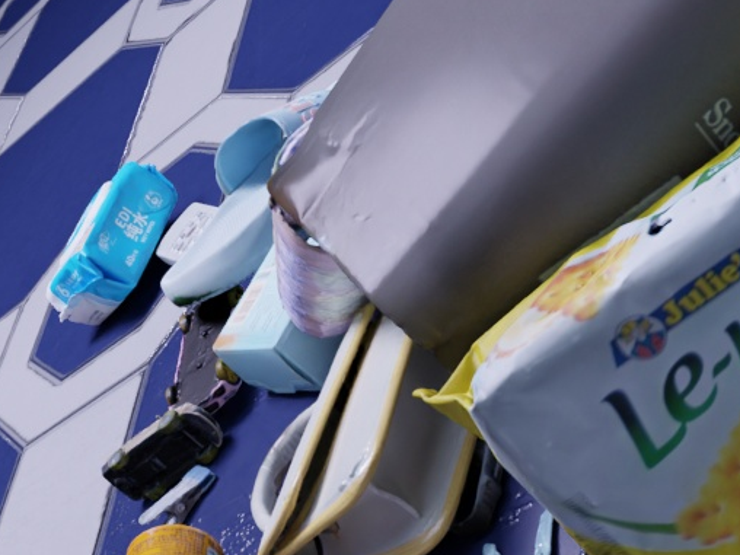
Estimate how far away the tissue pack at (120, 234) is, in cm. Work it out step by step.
Edge pixels: (154, 166), (69, 321)
Real size across the line of sight ≈ 15.4 cm
Size in pixels = sqrt((154 - 69)^2 + (321 - 166)^2) = 177 px
Focal length ≈ 1340 px
Distance from the camera = focal length * real size / size in pixels = 1340 * 15.4 / 177 = 116.6 cm
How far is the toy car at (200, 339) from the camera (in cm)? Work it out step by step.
Edge pixels: (235, 288), (213, 413)
Real size across the line of sight ≈ 8.8 cm
Size in pixels = sqrt((235 - 213)^2 + (413 - 288)^2) = 127 px
Distance from the camera = focal length * real size / size in pixels = 1340 * 8.8 / 127 = 92.9 cm
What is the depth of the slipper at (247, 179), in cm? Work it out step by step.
Edge pixels: (331, 87), (170, 300)
Real size across the line of sight ≈ 19.4 cm
Size in pixels = sqrt((331 - 170)^2 + (300 - 87)^2) = 267 px
Distance from the camera = focal length * real size / size in pixels = 1340 * 19.4 / 267 = 97.4 cm
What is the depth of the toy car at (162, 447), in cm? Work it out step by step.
Edge pixels: (117, 490), (212, 417)
Real size across the line of sight ≈ 8.0 cm
Size in pixels = sqrt((212 - 117)^2 + (490 - 417)^2) = 120 px
Distance from the camera = focal length * real size / size in pixels = 1340 * 8.0 / 120 = 89.3 cm
